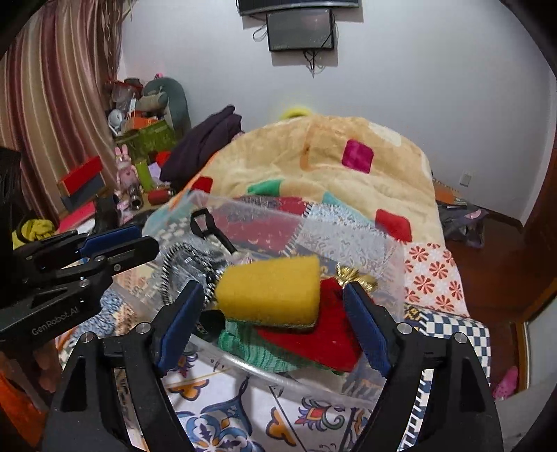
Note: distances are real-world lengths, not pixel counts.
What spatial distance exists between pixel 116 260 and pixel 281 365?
5.38 inches

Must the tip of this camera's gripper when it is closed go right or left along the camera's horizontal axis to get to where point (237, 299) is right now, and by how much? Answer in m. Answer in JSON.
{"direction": "left", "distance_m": 0.022}

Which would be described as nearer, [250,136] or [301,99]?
[250,136]

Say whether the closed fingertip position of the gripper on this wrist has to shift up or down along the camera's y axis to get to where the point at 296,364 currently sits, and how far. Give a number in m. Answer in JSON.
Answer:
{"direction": "down", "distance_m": 0.061}

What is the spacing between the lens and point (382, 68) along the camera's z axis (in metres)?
0.87

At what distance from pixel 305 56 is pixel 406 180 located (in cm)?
105.7

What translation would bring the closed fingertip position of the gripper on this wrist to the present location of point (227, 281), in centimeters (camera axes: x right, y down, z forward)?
(-3.0, -0.4, 0.3)

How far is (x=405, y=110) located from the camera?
0.99 meters

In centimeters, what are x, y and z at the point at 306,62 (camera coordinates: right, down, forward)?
(21.3, -103.9, 101.3)

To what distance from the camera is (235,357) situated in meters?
0.12

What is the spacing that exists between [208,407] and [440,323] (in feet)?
0.89

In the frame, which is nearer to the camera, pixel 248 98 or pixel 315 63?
pixel 315 63

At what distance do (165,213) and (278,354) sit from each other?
1.819 feet

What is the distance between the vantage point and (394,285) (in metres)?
0.17

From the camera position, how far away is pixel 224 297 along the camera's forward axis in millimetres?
127

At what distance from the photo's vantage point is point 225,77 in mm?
1227

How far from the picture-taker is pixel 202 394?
0.491 ft

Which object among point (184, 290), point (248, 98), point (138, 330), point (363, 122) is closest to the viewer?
point (138, 330)

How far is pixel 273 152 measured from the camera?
61.7 cm

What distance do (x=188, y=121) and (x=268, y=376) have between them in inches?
73.63

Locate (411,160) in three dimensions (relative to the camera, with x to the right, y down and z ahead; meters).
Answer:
(0.421, -0.211, 0.527)

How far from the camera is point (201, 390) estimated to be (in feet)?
0.50

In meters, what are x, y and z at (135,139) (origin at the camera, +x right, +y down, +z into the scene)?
(-1.002, -0.667, 1.239)

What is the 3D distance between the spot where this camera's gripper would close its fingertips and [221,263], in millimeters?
69

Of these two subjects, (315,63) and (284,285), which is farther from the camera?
(315,63)

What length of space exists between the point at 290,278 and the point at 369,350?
0.204 feet

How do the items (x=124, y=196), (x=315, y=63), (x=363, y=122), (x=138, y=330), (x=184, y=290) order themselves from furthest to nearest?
(x=315, y=63), (x=124, y=196), (x=363, y=122), (x=184, y=290), (x=138, y=330)
